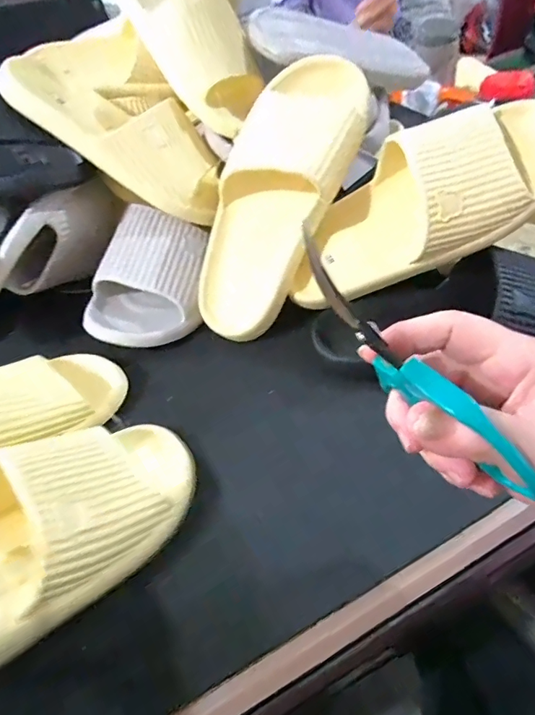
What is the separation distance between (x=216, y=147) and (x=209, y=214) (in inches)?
2.95

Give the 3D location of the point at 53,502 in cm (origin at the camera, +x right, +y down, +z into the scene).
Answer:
(-12.4, 8.5, 27.4)

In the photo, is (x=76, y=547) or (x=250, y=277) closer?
(x=76, y=547)

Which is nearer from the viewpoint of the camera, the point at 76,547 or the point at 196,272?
the point at 76,547

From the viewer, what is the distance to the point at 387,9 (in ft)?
2.77

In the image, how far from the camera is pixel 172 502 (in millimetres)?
324

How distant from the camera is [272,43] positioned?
0.48 m

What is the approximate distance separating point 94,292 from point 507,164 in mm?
386

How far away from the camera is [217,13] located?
1.498ft

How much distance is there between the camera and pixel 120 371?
432 mm

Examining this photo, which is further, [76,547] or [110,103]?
[110,103]

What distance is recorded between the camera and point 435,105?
814 mm

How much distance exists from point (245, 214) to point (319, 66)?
0.14m

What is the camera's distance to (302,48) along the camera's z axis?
0.49 meters

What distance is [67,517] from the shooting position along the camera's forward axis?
10.79 inches

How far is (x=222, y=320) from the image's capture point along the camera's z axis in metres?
0.46

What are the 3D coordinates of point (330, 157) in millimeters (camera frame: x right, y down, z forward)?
(52, -163, 391)

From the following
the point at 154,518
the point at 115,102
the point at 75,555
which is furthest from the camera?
the point at 115,102

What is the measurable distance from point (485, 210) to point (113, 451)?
13.36 inches

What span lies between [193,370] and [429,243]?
238mm

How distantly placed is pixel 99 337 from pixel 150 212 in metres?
0.14

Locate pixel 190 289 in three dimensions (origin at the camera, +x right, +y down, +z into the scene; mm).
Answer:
(-73, -65, 460)

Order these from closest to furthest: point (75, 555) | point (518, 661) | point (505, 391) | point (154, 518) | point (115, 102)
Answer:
1. point (505, 391)
2. point (75, 555)
3. point (154, 518)
4. point (518, 661)
5. point (115, 102)
